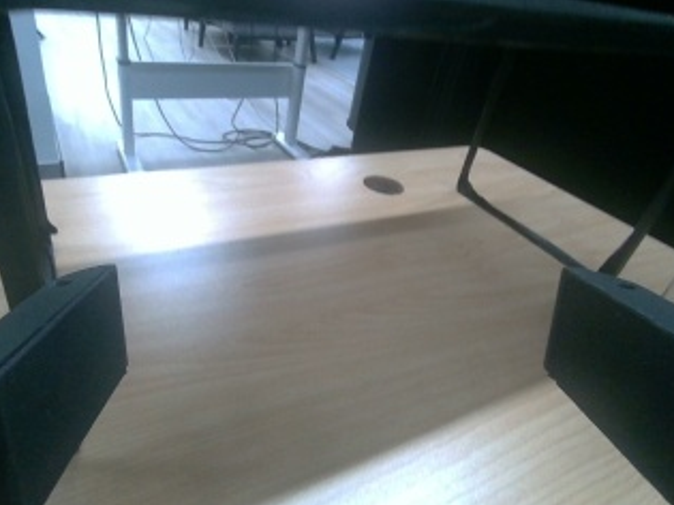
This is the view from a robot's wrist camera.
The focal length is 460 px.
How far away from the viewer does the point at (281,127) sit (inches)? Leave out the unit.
94.8
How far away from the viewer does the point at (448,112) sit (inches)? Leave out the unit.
67.4
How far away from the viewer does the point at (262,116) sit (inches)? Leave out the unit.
100.1
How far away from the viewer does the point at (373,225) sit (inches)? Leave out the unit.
16.1
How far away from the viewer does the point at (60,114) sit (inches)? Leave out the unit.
86.0
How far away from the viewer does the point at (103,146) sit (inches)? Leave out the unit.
77.8
